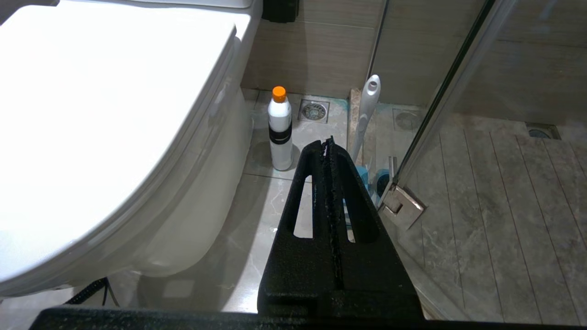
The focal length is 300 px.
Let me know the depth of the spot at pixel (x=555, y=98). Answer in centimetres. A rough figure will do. 26
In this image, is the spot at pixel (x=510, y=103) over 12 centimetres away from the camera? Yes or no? yes
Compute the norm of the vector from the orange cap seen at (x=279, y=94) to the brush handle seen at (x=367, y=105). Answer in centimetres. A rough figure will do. 27
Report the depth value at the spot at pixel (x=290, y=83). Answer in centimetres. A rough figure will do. 101
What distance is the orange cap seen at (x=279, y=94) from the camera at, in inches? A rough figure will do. 27
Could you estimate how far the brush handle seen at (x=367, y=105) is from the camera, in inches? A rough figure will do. 18
